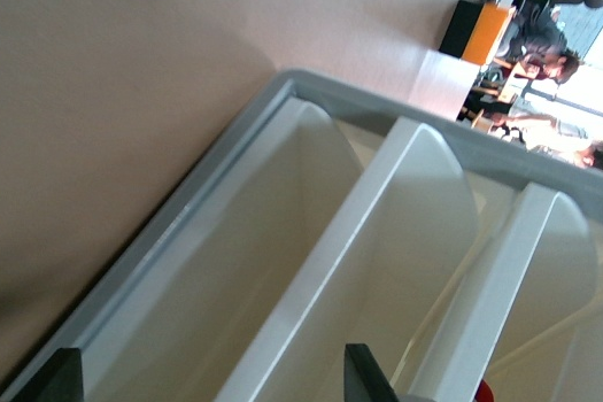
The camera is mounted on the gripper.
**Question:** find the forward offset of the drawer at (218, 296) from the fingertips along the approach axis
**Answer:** 7.0 cm.

